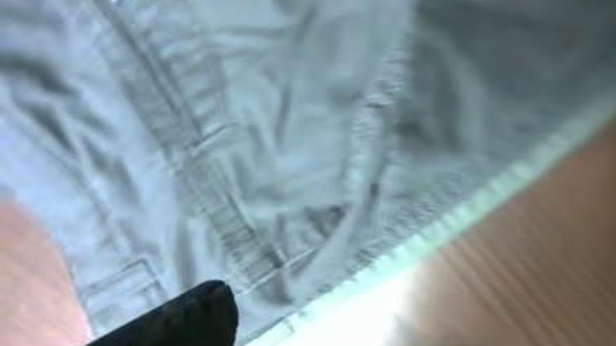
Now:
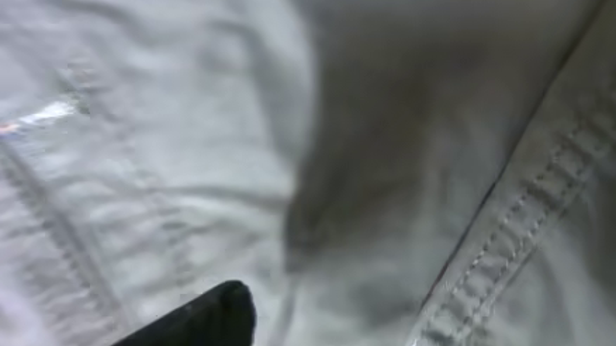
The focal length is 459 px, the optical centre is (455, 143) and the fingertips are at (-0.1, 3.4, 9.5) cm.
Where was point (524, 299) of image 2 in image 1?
[426, 78]
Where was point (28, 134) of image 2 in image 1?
[128, 0]
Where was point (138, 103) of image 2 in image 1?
out of view
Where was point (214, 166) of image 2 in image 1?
[239, 11]
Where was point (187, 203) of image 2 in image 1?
[222, 38]
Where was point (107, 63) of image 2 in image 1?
out of view
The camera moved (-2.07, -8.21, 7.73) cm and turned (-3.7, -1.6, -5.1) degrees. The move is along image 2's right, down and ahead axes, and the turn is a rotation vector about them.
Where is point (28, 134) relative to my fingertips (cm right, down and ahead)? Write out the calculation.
Match in image 1: (128, 0)
Lens distortion: small
Without the rotation = (128, 0) rotated by (3.7, 1.6, 5.1) degrees = (155, -59)
Disparity in y = -59 − 134 = -193 px
Pixels from centre = -59 − 143 = -202 px
Depth = (focal length × move down − pixels from centre × move ahead) / disparity = (459 × (-8.21) − (-202) × 7.73) / (-193) = (-3768.39 − (-1561.46)) / (-193) = -2206.93 / (-193) = 11.4 cm
Right of the camera ≈ -10.8 cm
Down from the camera ≈ -0.2 cm
Offset = (right, down, depth) − fingertips = (-10.8, -0.2, 11.4) − (-0.1, 3.4, 9.5) = (-10.7, -3.6, 1.9) cm
Would the fingertips close on that exact spot? no
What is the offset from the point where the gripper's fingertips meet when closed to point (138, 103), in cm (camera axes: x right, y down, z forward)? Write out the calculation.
Match in image 1: out of view, so can't triangulate
Depth by eye ≈ 11.0 cm
Right of the camera = (x − centre x) × depth / focal length = (138 − 455) × 11.0 / 459 = -7.6 cm
Down from the camera = (y − centre y) × depth / focal length = (103 − 143) × 11.0 / 459 = -1.0 cm
Offset = (right, down, depth) − fingertips = (-7.6, -1.0, 11.0) − (-0.1, 3.4, 9.5) = (-7.5, -4.4, 1.5) cm
Would the fingertips close on that exact spot? no
